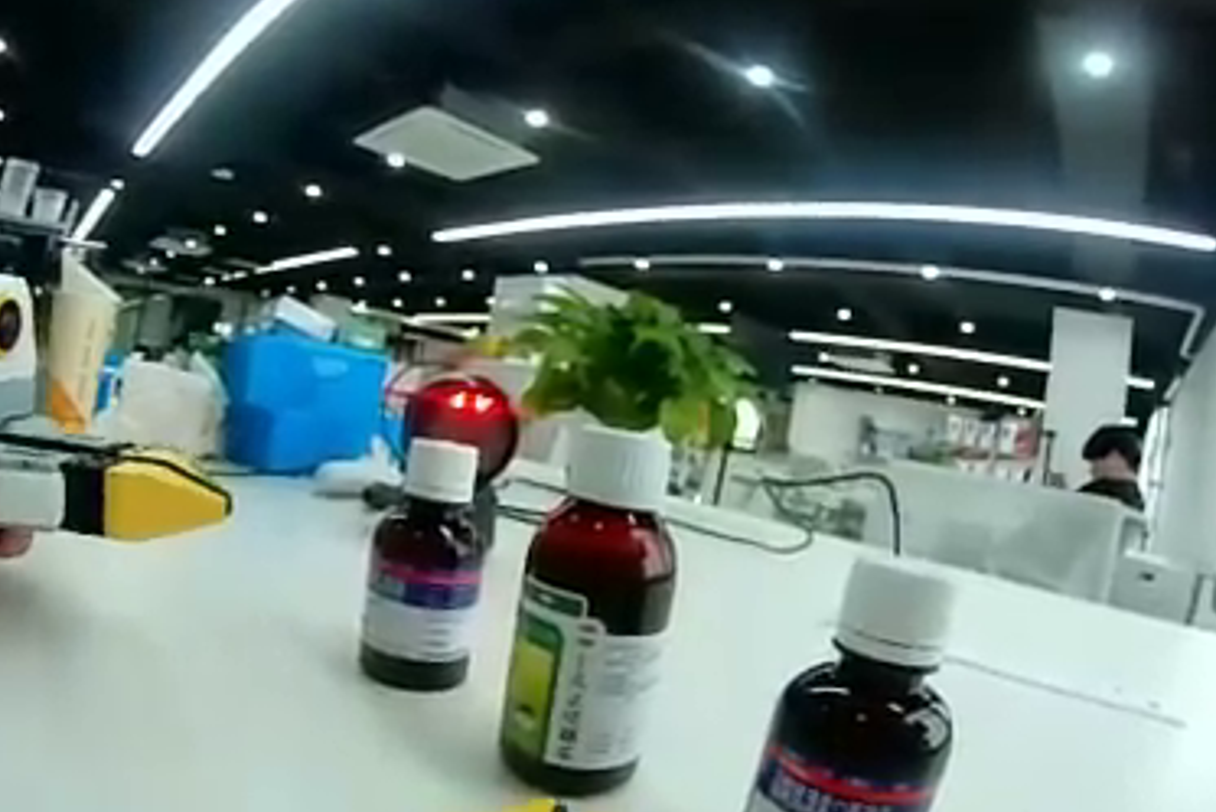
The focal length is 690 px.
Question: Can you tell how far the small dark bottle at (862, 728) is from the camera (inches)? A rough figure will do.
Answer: 6

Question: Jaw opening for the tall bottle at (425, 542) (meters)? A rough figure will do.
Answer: 0.04

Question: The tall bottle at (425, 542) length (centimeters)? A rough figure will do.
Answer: 10

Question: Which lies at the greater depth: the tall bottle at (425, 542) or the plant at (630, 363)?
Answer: plant

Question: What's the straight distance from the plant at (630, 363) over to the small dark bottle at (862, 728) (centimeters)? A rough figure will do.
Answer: 81

